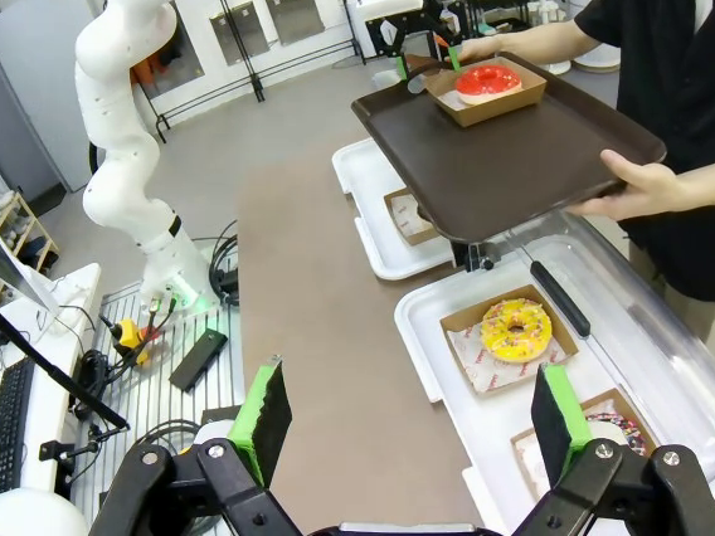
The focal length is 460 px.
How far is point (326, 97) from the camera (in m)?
3.566
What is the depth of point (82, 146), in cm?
359.6
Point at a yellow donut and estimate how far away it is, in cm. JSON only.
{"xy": [516, 346], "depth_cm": 55.6}
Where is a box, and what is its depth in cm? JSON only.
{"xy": [441, 83], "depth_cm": 64.3}
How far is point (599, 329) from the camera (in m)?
0.567
